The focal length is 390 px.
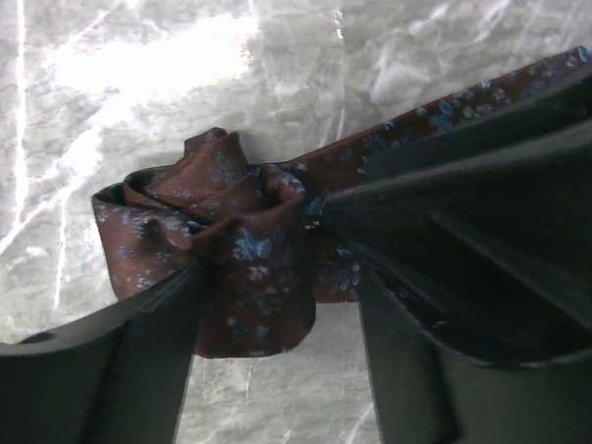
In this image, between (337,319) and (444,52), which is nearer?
(444,52)

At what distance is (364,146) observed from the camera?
160mm

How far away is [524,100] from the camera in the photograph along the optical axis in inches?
5.04

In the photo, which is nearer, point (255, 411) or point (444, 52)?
point (444, 52)

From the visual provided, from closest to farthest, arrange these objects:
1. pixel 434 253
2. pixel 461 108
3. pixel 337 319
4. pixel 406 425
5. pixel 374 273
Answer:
pixel 406 425 < pixel 434 253 < pixel 374 273 < pixel 461 108 < pixel 337 319

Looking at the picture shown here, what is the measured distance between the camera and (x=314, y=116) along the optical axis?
16.7 cm

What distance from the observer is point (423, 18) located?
15.7 cm

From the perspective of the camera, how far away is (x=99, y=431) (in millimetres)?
72

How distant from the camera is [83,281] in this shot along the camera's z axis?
186 millimetres

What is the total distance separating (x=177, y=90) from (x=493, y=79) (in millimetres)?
130

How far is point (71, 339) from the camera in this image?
74 millimetres

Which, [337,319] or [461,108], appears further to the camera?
[337,319]

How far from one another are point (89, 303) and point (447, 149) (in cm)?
17.8

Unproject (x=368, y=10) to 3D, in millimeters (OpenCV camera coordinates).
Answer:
(30, -86, 156)

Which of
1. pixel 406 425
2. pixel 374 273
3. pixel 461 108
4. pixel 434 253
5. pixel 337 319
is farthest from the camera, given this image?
pixel 337 319

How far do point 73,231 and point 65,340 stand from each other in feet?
0.401

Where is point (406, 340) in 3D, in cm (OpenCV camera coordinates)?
(2.5, 2.7, 8.6)

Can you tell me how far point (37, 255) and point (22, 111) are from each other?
0.217 feet

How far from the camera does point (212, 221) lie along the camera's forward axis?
135 mm

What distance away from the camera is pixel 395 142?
16.0 cm

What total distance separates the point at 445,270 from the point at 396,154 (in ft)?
0.198

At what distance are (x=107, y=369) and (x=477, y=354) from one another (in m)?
0.069

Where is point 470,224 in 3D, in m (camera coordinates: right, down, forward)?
(0.044, 0.001, 0.097)
